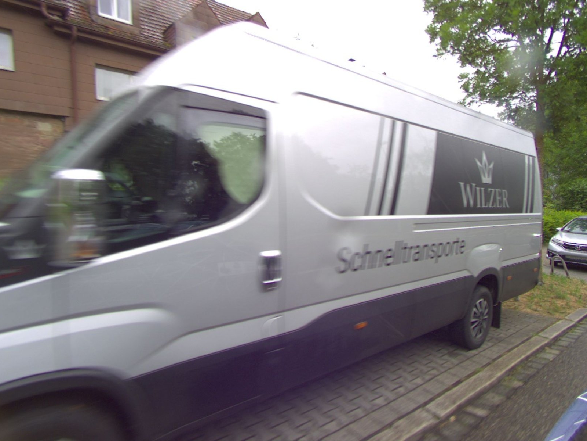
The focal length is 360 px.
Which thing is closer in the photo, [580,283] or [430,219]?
[430,219]

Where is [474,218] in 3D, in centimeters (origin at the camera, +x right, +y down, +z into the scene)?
(186, -2, 373)

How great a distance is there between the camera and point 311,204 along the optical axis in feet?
7.74

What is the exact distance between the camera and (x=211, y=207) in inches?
74.5

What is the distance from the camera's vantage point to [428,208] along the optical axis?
125 inches

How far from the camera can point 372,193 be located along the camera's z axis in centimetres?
271

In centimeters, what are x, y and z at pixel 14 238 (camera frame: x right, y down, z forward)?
(-102, 6, 134)

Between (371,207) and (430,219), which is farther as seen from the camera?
(430,219)

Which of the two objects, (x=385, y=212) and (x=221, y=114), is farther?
(x=385, y=212)

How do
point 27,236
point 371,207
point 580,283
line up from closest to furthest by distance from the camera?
point 27,236 < point 371,207 < point 580,283

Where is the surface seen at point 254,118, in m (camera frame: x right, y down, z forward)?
(-0.23, -0.57, 2.12)

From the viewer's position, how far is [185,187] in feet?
5.77

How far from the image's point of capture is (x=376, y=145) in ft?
9.12

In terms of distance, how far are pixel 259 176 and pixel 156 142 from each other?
600 mm

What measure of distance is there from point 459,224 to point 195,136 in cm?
278

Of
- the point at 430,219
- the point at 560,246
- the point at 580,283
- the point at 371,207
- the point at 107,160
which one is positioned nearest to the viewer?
the point at 107,160

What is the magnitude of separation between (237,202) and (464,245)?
103 inches

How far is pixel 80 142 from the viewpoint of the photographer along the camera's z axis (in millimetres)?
2991

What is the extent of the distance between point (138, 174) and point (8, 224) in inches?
22.2

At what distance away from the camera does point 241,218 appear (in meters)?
1.97

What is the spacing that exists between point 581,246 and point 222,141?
37.4ft

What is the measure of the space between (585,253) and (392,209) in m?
9.87

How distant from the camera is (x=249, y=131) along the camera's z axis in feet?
7.02
